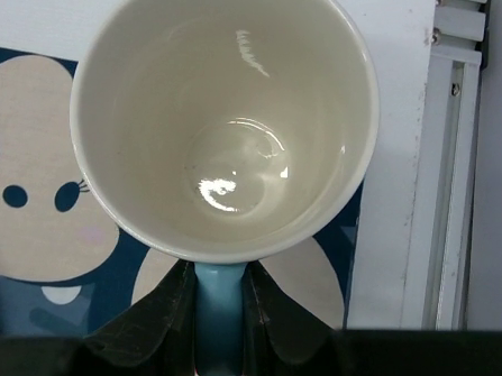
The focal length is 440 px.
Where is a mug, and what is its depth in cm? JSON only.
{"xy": [222, 102], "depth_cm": 15.7}
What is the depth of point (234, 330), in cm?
12.2
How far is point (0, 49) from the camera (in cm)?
27.1
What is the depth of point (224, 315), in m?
0.122
